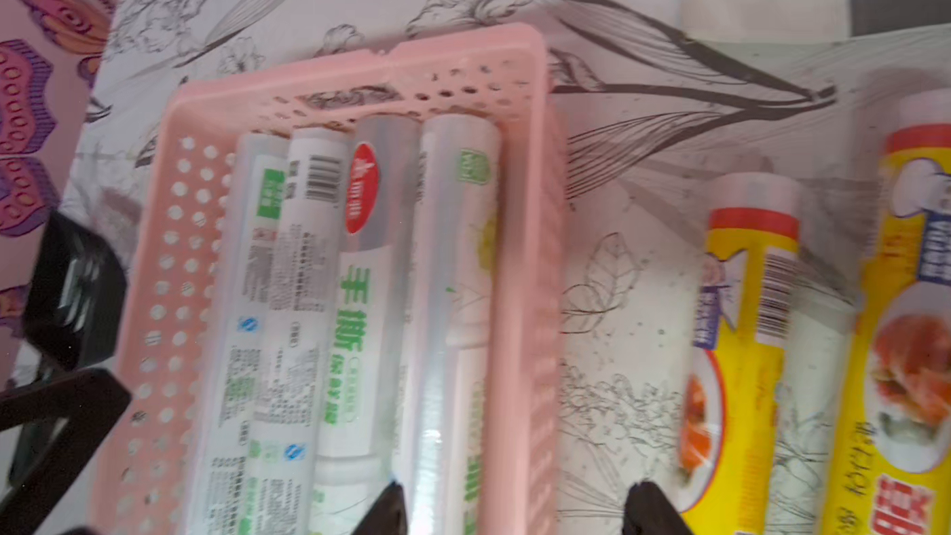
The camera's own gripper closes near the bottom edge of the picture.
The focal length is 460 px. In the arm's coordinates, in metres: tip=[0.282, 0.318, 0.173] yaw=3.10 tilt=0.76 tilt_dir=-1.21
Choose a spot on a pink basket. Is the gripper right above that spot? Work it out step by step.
Pink basket: at (482, 70)
Going straight down, the gripper lands at: (626, 423)
Offset right in the image: about -0.056 m
Offset up in the image: about 0.165 m
Image right, in the arm's axes = (cos(yaw), sin(yaw)) = (cos(3.10), sin(3.10)) = (-0.999, 0.042)
Image up, in the arm's axes = (-sin(yaw), cos(yaw)) = (-0.042, -0.999)
Move = offset right * image right + offset up * image up = -0.056 * (-0.999, 0.042) + 0.165 * (-0.042, -0.999) = (0.049, -0.167) m
Target = tip + move = (0.282, 0.318) + (0.049, -0.167) = (0.331, 0.151) m
Distance to move = sqrt(0.049^2 + (-0.167)^2) = 0.174 m
Lined up (within 0.02 m)? 0.174 >= 0.02, so no
